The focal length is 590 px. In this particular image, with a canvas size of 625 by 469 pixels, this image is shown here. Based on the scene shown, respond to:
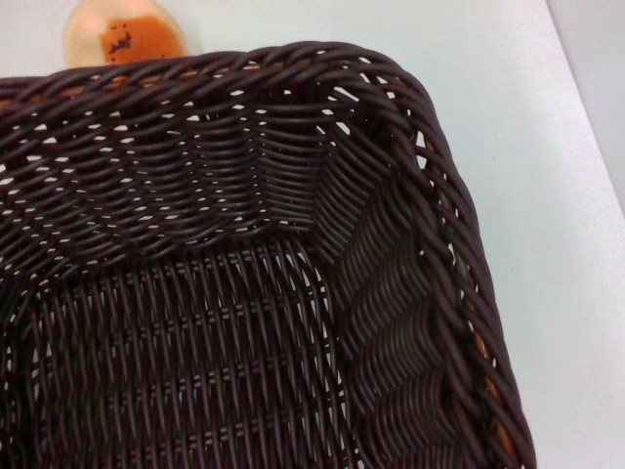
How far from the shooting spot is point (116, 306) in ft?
1.170

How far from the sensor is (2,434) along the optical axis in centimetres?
32.3

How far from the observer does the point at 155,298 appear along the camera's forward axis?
1.184 ft

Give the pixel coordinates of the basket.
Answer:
(420,205)
